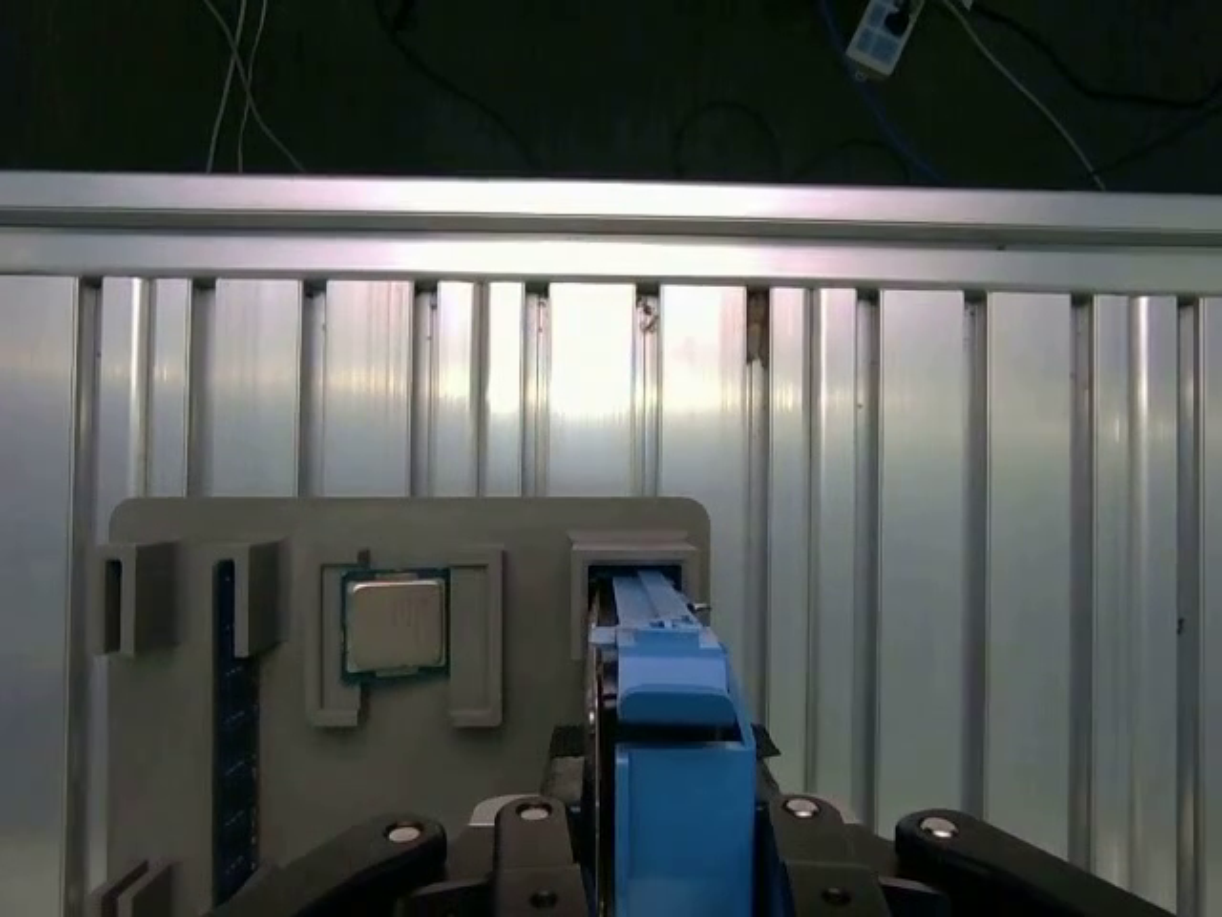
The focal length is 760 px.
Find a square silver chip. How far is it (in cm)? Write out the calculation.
Location: (392, 612)
Endpoints: (396, 575), (396, 673)
Size in the image = 673 - 575 = 98 px
Actual size ≈ 3.2 cm
Depth = focal length · actual size / size in the image = 760 · 3.2 / 98 = 24.8 cm
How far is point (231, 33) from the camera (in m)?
1.107
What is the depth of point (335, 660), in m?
0.252
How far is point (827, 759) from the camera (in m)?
0.272
